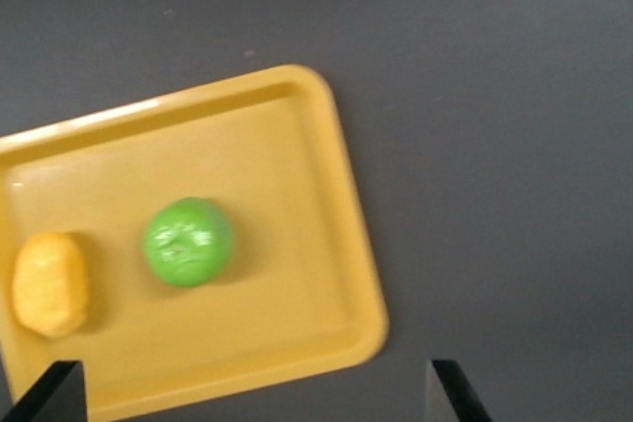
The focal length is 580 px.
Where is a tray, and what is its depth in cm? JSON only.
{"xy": [251, 143], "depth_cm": 52.2}
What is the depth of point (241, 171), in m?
0.523
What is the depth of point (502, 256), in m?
0.521
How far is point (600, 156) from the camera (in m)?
0.517
